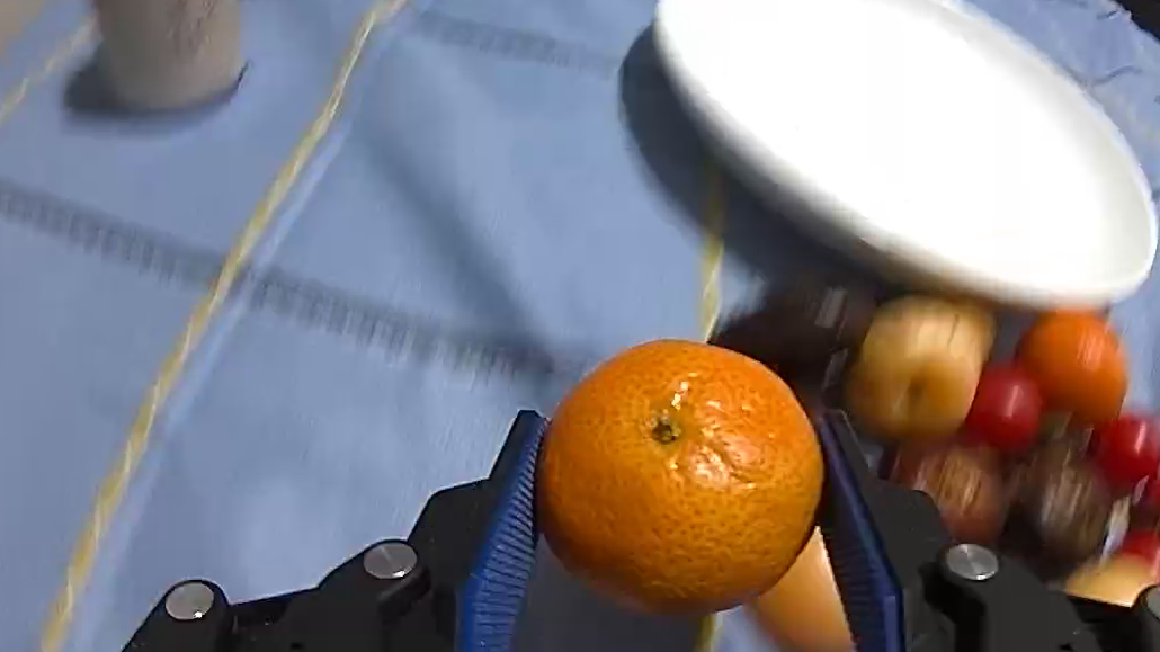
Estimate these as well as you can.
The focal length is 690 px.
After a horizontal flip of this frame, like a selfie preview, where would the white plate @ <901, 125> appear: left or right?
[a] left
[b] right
a
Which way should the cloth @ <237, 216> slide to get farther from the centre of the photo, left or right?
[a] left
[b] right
a
